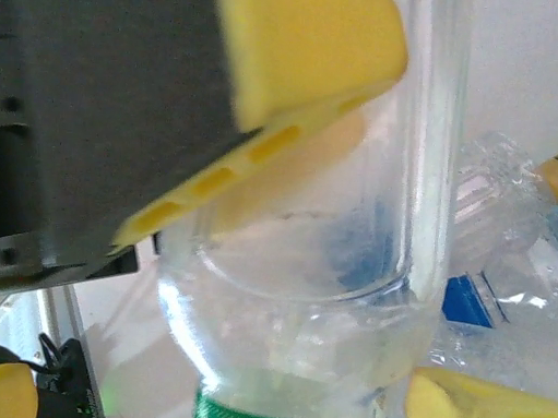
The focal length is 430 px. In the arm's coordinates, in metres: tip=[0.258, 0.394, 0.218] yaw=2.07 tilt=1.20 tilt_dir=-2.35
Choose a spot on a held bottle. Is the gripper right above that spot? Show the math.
Held bottle: at (305, 332)
Where the gripper would land: (221, 386)
Gap right in the image ≈ 0.023 m
Gap up in the image ≈ 0.006 m
Image right, in the arm's axes = (cos(yaw), sin(yaw)) = (cos(2.07), sin(2.07)) = (-0.479, 0.878)
Image up, in the arm's axes = (-sin(yaw), cos(yaw)) = (-0.878, -0.479)
Move = gap right × image right + gap up × image up = 0.023 × (-0.479, 0.878) + 0.006 × (-0.878, -0.479) = (-0.016, 0.017) m
New position = tip + move = (0.258, 0.394) + (-0.016, 0.017) = (0.242, 0.411) m
Length of the move = √((-0.016)² + 0.017²) = 0.023 m
Lined up (within 0.02 m)? 0.023 ≥ 0.02, so no
